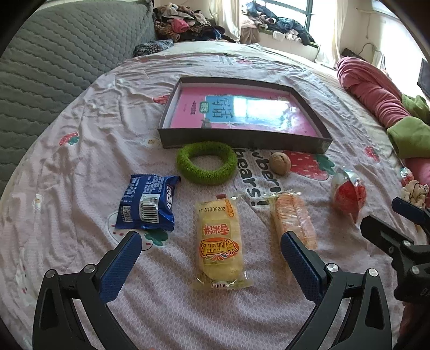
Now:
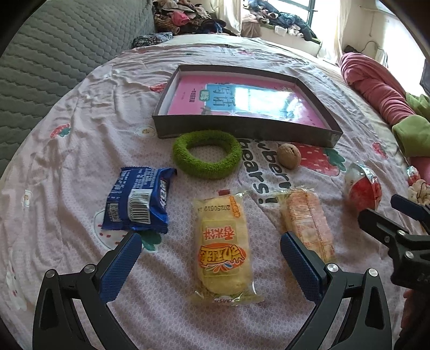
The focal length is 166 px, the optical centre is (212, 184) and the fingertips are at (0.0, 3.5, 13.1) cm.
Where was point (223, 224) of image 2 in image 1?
[219, 222]
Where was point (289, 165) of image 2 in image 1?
[279, 171]
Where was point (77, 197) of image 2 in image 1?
[90, 201]
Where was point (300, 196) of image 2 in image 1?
[287, 198]
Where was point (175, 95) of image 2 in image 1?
[177, 107]
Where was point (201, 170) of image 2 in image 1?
[202, 178]
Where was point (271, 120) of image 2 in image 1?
[264, 131]
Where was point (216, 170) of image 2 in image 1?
[215, 177]
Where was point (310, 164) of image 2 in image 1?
[300, 170]
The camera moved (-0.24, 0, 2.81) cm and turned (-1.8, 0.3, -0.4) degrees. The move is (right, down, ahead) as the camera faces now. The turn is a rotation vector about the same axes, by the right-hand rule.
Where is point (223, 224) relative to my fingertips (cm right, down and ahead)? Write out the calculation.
In image 1: (219, 222)
Lens distortion: small
With the camera's turn undone = (219, 222) rotated by (1.8, -0.3, 0.4) degrees = (218, 217)
Parallax in y = 217 - 224 = -7 px, too small to triangulate
Depth by eye: about 12.2 cm
Right of the camera = (x - centre x) * depth / focal length = (223 - 212) * 12.2 / 166 = 0.8 cm
Down from the camera = (y - centre y) * depth / focal length = (224 - 184) * 12.2 / 166 = 2.9 cm
Offset = (right, down, depth) - fingertips = (0.8, 2.9, 12.2) - (0.0, 3.5, 13.1) = (0.8, -0.6, -0.9) cm
Between the fingers? yes
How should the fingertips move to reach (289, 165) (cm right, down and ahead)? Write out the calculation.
In image 1: (279, 171)
Lens distortion: too large to triangulate
Depth by eye: about 18.8 cm
Right of the camera: about 9.4 cm
Down from the camera: about -2.4 cm
Offset = (right, down, depth) - fingertips = (9.4, -2.4, 18.8) - (0.0, 3.5, 13.1) = (9.4, -5.9, 5.7) cm
Between the fingers? no
